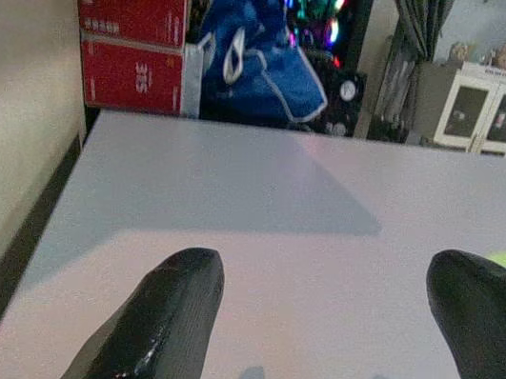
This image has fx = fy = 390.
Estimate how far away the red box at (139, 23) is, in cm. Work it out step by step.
Real size ≈ 15.5 cm
Opposite edges: (80, 23), (186, 23)
Apparent size = 186 − 80 = 106 px
Depth = focal length × real size / apparent size = 390 × 15.5 / 106 = 57.0 cm
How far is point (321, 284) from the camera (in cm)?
28.3
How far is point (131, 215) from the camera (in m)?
0.322
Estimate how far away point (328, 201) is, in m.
0.435
